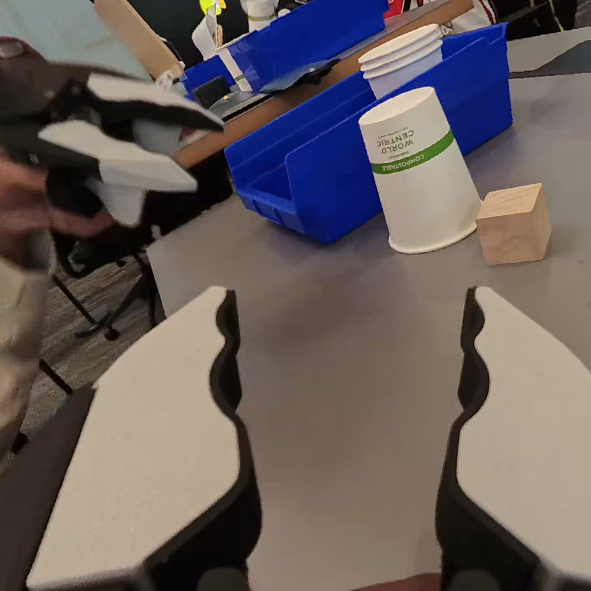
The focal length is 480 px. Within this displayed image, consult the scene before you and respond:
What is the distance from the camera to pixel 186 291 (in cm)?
58.0

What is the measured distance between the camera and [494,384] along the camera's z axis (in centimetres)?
8.6

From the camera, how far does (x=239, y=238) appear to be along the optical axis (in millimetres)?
654

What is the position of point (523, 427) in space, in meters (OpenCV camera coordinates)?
(0.039, 0.023, 0.076)

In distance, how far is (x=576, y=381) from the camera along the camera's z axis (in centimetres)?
8.5

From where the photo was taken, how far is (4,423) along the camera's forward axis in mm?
440

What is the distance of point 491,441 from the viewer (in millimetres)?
74

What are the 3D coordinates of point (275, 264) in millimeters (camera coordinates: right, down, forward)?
(-16, -30, 524)

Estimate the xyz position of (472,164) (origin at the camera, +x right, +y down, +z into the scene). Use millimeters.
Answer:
(192, -137, 501)

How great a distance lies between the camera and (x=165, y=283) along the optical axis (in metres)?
0.64

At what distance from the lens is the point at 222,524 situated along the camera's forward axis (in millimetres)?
68

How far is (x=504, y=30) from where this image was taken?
0.49 m
